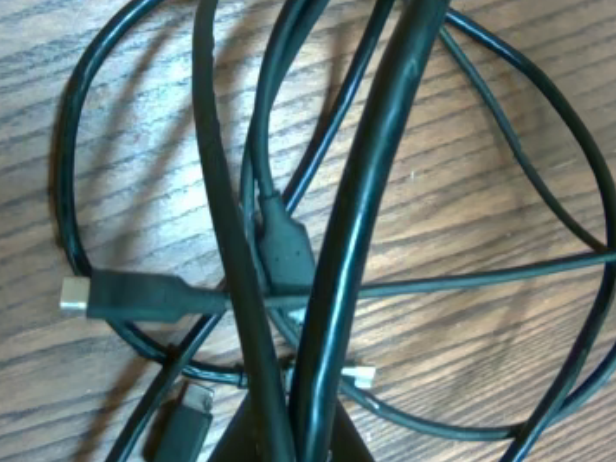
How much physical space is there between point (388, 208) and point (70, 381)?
0.355 feet

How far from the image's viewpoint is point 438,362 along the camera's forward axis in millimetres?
198

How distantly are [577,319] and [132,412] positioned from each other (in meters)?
0.17

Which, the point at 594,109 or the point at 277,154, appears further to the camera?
the point at 594,109

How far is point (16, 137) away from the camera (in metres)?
0.14

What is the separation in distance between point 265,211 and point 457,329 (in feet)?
0.28

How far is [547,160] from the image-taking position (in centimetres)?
21.0

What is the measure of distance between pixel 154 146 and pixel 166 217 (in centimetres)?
2.0

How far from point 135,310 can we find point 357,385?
77mm

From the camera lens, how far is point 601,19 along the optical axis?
0.708 ft

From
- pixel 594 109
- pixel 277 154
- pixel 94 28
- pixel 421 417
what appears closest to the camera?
pixel 94 28

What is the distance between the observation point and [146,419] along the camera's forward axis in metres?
0.16

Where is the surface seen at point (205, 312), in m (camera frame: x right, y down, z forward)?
(-0.029, 0.022, 0.157)

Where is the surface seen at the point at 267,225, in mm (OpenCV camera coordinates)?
(-12, -2, 161)

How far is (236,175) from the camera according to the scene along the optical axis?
0.17 metres

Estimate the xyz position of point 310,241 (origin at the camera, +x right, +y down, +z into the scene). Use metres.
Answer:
(0.001, 0.003, 0.177)

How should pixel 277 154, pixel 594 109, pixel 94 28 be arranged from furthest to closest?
pixel 594 109, pixel 277 154, pixel 94 28

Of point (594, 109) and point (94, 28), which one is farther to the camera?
point (594, 109)

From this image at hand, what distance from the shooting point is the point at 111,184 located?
0.15m

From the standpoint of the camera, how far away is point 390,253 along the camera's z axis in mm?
188

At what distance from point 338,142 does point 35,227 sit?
0.09m

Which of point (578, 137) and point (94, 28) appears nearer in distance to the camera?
point (94, 28)

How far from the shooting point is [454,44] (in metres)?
0.19
